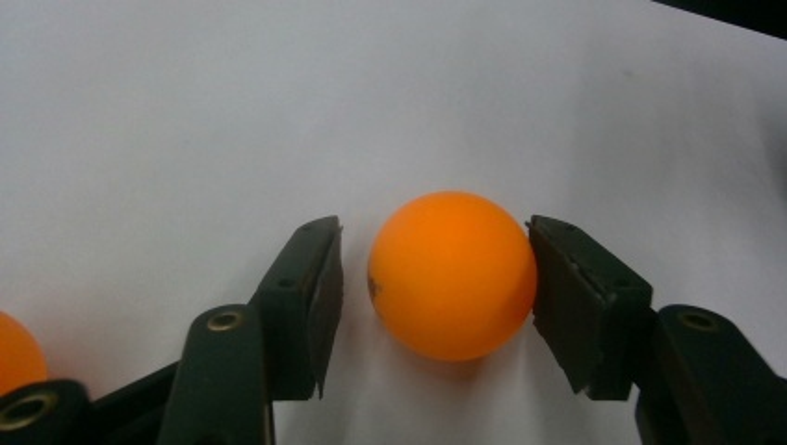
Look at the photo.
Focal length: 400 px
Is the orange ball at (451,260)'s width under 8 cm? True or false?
true

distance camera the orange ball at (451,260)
7.2 cm

